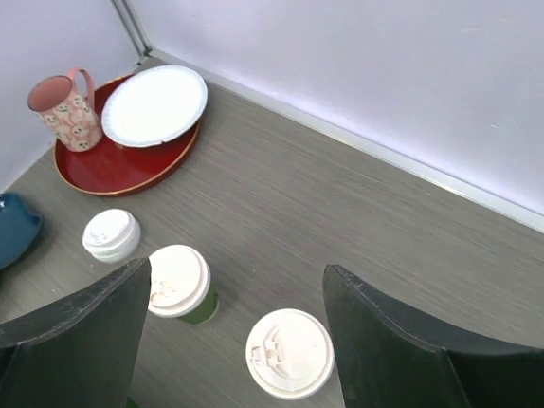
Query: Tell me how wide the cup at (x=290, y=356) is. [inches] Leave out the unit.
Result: 3.5
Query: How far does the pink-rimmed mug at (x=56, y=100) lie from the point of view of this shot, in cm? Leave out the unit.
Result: 64.3
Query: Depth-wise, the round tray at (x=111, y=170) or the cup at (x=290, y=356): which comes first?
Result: cup
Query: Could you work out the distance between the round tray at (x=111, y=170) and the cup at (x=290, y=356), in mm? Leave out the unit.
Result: 497
